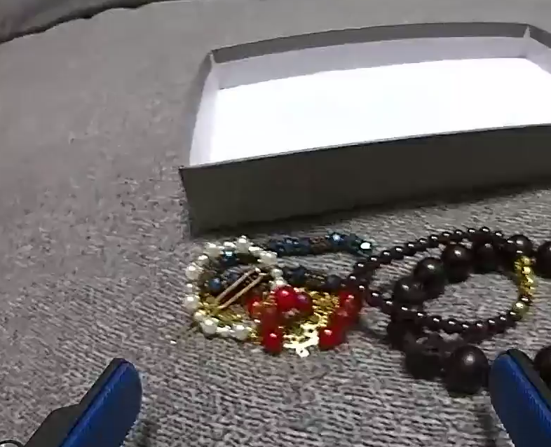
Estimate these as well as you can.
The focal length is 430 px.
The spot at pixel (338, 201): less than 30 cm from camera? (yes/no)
Yes.
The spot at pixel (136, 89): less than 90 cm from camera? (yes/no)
Yes.
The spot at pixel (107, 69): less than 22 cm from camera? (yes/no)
No.
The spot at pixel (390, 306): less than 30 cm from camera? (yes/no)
Yes.
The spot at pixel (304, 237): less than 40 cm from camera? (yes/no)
Yes.
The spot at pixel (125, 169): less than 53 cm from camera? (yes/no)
Yes.
